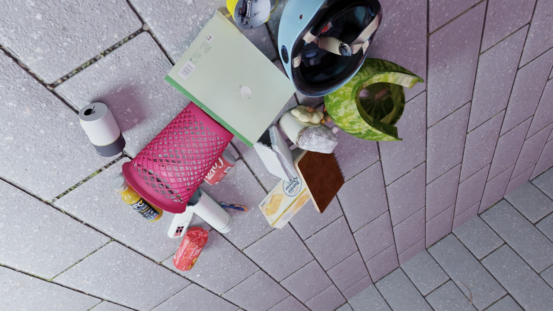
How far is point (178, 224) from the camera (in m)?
1.22
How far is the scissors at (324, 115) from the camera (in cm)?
121.7
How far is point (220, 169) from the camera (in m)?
1.09
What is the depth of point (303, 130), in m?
1.09
